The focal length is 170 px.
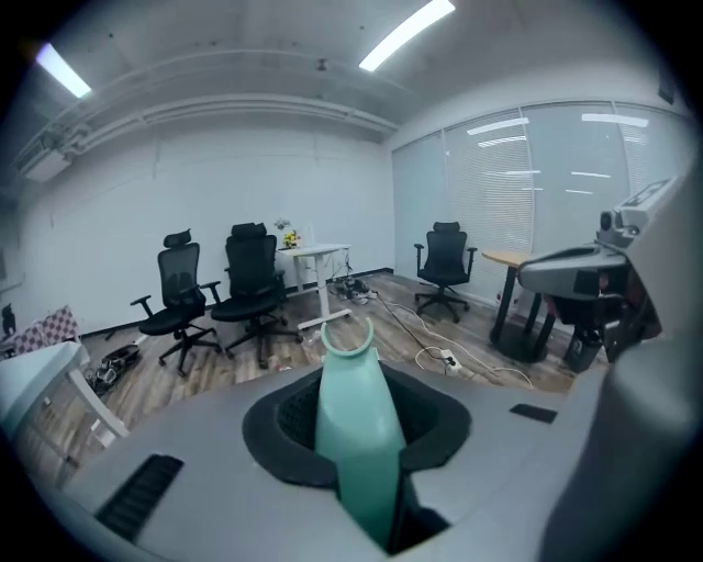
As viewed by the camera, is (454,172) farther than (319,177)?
No

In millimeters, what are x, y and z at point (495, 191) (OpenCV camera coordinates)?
(1633, -1009, 1400)

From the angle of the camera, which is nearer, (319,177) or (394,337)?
(394,337)

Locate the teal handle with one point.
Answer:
(354, 417)

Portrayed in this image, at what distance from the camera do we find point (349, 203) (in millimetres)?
2645

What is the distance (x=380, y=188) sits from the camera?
282.0 cm

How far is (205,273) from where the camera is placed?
6.171 feet

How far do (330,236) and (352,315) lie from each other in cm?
143.2

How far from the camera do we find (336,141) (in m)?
2.294

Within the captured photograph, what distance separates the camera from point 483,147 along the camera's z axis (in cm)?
132.9

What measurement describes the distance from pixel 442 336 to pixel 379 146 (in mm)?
3326

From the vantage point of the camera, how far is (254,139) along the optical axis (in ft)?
5.748

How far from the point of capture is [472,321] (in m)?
1.474

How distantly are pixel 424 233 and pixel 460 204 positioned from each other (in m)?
0.723

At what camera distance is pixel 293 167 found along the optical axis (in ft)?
6.967

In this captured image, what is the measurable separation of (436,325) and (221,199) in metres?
3.033

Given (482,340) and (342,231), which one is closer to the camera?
(482,340)

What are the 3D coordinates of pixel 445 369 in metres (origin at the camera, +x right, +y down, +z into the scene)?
(0.643, 0.619, 0.977)
